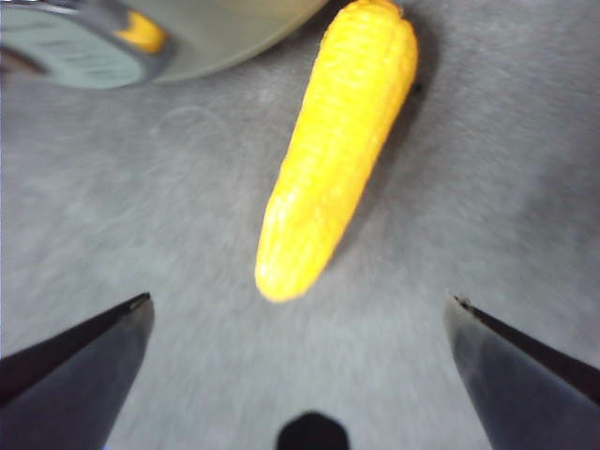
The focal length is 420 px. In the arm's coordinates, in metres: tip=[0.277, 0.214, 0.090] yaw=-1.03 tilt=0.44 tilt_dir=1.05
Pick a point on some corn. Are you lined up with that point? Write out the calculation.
Corn: pixel (366, 65)
Going straight down, the gripper lands at: (340, 276)
Offset right in the picture ≈ 0.014 m
Offset up in the picture ≈ 0.090 m
Picture right, in the arm's axes = (cos(yaw), sin(yaw)) = (cos(-1.03), sin(-1.03)) = (0.515, -0.857)
Picture up, in the arm's axes = (-sin(yaw), cos(yaw)) = (0.857, 0.515)
Move = offset right × picture right + offset up × picture up = 0.014 × (0.515, -0.857) + 0.090 × (0.857, 0.515) = (0.084, 0.034) m
New position = tip + move = (0.277, 0.214) + (0.084, 0.034) = (0.361, 0.248) m
Distance to move = √(0.084² + 0.034²) = 0.091 m
Lined up (within 0.02 m)? 0.091 ≥ 0.02, so no
